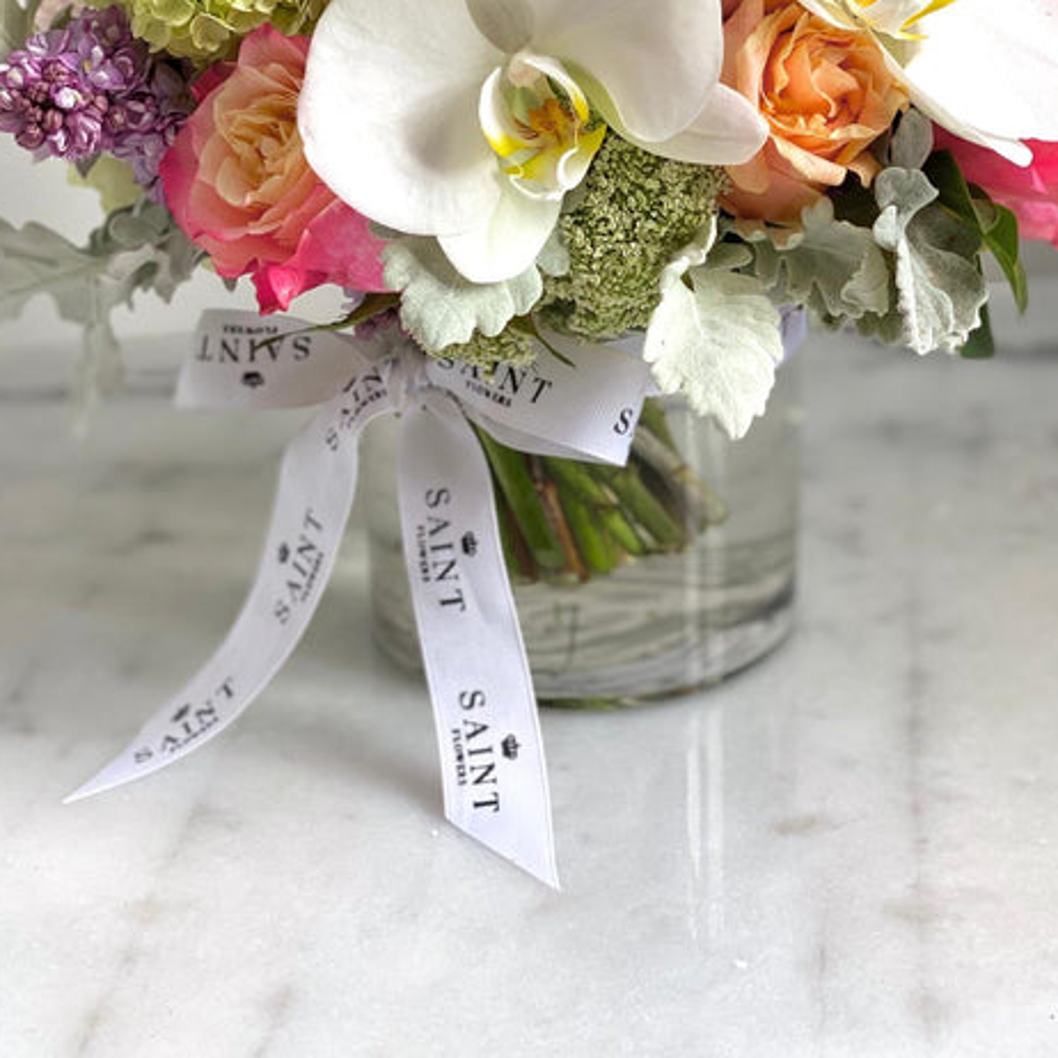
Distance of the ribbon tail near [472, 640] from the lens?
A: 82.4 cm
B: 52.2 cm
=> A
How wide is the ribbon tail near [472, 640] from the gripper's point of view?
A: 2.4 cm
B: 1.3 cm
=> A
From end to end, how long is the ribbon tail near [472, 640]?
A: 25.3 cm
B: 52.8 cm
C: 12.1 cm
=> C
